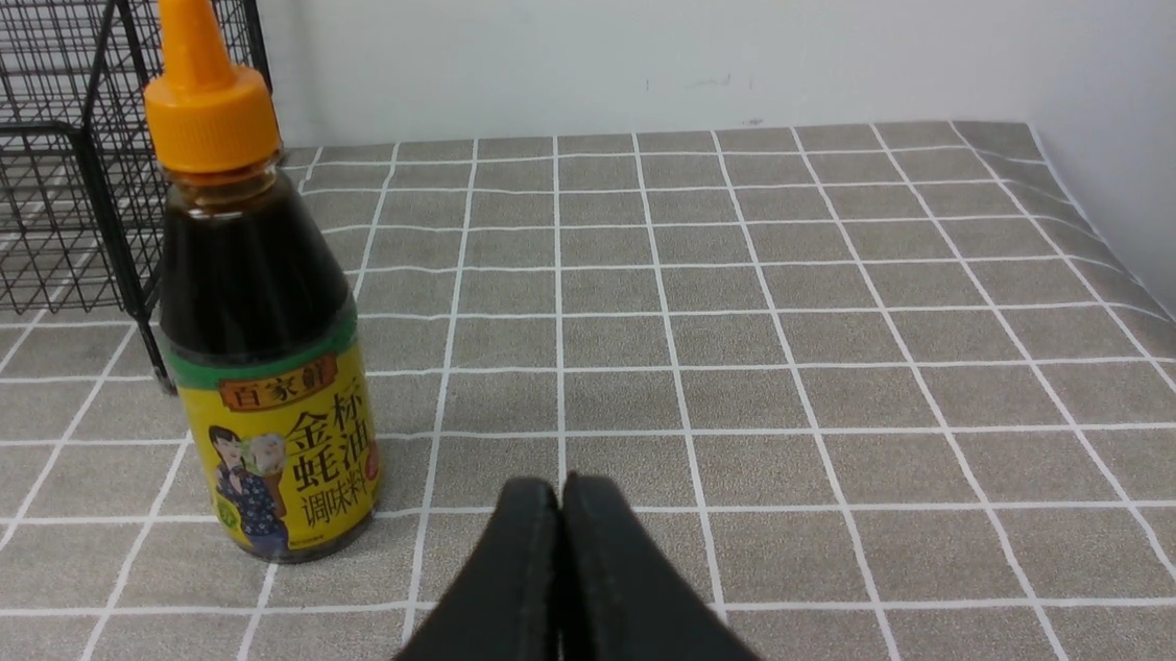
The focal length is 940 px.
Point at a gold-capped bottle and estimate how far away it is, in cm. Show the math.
Position in the image: (255, 289)
Edge pixels: (161, 283), (329, 251)
Size in pixels = sqrt((329 - 161)**2 + (283 - 251)**2) = 171 px
Real size ~ 4.8 cm
Distance from the camera = focal length * real size / size in pixels = 940 * 4.8 / 171 = 26.4 cm
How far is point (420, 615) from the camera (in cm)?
30.1
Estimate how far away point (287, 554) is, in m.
0.315
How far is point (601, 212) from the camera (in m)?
0.519
